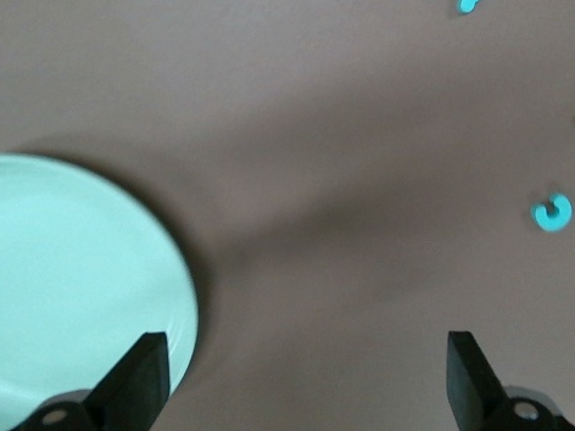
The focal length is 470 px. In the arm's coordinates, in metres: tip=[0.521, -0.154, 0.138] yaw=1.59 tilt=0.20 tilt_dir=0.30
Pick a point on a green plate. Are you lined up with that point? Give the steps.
Green plate: at (62, 268)
Where the gripper would land: (309, 199)
Error right in the picture ≈ -0.157 m
Error up in the picture ≈ -0.038 m
Picture right, in the arm's axes = (cos(yaw), sin(yaw)) = (cos(1.59), sin(1.59)) = (-0.019, 1.000)
Picture up, in the arm's axes = (-sin(yaw), cos(yaw)) = (-1.000, -0.019)
Move = error right * picture right + error up * picture up = -0.157 * (-0.019, 1.000) + (-0.038) * (-1.000, -0.019) = (0.041, -0.156) m
Target = tip + move = (0.521, -0.154) + (0.041, -0.156) = (0.562, -0.310) m
Distance to move = sqrt(0.041^2 + (-0.156)^2) = 0.161 m
Lined up (within 0.02 m)? 0.161 >= 0.02, so no
